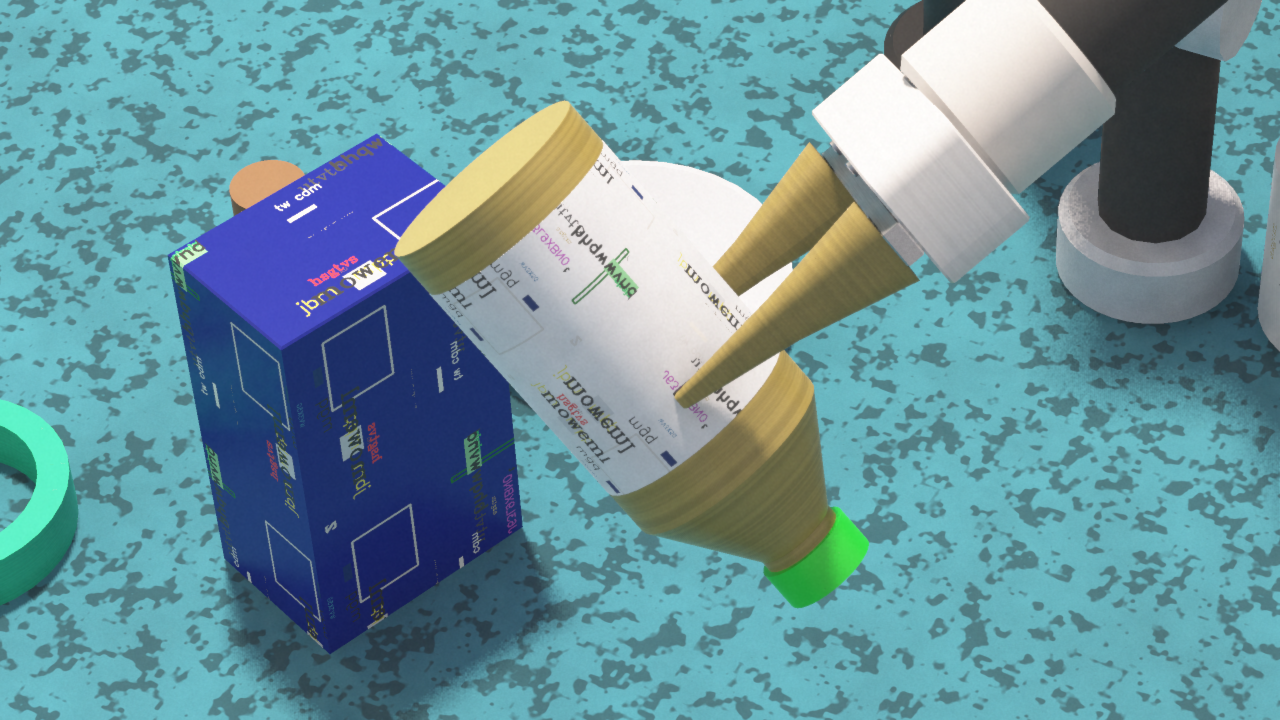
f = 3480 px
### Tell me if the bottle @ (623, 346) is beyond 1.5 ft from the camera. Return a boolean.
true

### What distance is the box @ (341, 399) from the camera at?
about 4.2 ft

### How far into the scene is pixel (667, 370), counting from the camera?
about 3.2 ft

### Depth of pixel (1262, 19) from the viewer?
about 5.3 ft

